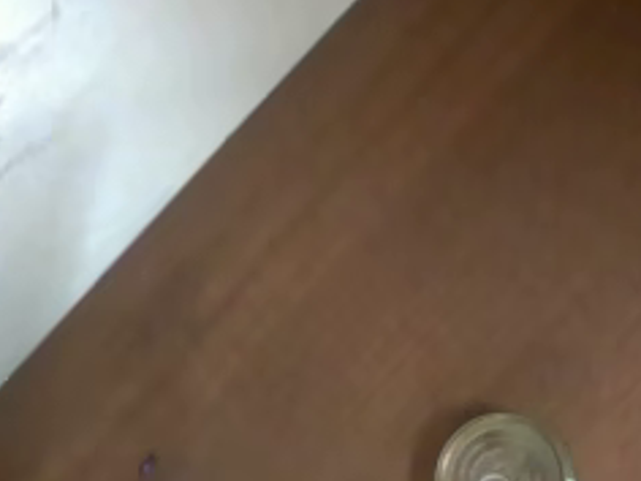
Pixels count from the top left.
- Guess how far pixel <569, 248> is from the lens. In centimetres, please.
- Its depth is about 54.4 cm.
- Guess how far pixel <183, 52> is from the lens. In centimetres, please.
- Its depth is about 62.1 cm.
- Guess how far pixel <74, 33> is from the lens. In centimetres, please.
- Its depth is about 56.3 cm.
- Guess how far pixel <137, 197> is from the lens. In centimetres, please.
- Its depth is about 67.9 cm.
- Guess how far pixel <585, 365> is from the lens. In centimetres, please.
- Its depth is about 51.6 cm.
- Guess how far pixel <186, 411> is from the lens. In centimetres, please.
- Its depth is about 63.1 cm.
